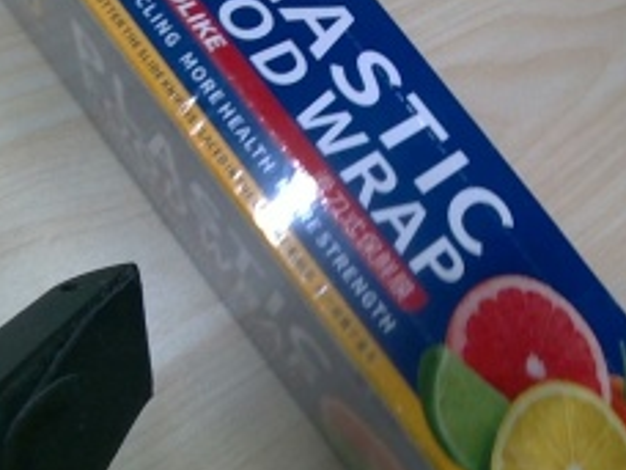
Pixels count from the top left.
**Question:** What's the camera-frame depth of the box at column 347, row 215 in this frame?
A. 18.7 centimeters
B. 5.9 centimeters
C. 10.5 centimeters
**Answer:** C.

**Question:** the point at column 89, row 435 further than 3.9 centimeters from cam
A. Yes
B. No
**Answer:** A.

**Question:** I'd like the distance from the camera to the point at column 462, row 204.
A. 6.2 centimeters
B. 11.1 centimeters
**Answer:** B.

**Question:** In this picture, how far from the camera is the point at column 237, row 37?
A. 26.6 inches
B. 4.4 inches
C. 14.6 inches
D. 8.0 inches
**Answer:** B.

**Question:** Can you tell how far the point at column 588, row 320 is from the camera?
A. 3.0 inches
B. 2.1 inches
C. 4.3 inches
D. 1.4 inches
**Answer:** C.

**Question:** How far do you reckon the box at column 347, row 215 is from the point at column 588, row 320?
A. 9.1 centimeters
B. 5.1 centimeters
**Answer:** B.

